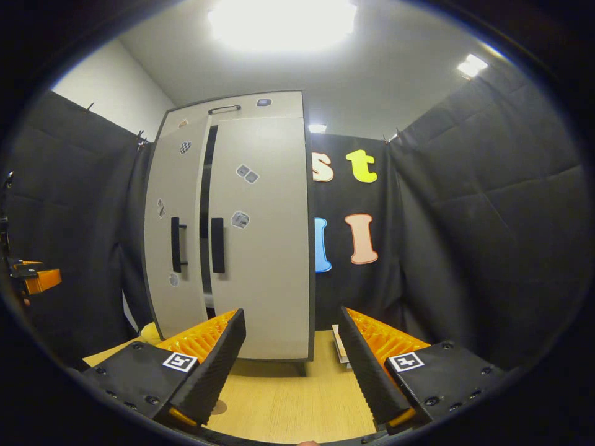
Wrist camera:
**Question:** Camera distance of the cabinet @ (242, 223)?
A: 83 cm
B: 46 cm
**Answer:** B: 46 cm

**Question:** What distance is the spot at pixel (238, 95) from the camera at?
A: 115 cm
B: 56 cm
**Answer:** B: 56 cm

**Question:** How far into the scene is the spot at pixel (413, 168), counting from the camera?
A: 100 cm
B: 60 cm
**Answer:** A: 100 cm

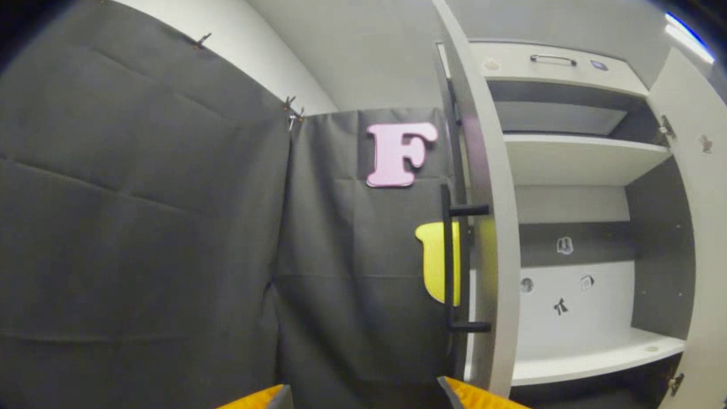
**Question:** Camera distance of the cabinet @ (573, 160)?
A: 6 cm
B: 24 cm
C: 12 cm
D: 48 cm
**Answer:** D: 48 cm

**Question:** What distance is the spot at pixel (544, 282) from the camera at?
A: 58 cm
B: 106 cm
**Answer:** A: 58 cm

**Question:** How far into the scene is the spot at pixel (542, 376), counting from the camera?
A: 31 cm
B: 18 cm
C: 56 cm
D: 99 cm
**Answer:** A: 31 cm

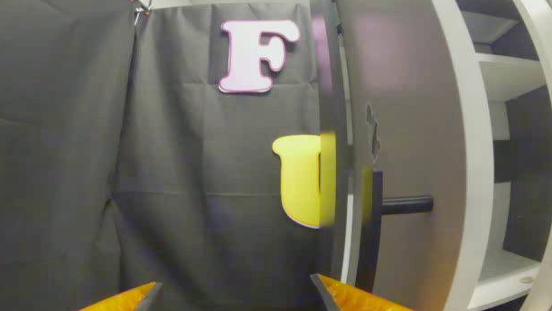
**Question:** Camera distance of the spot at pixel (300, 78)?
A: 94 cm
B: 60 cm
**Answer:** A: 94 cm

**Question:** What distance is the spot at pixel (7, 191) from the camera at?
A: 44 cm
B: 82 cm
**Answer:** A: 44 cm

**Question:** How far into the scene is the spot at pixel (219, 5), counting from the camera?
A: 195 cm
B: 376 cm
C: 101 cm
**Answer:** C: 101 cm

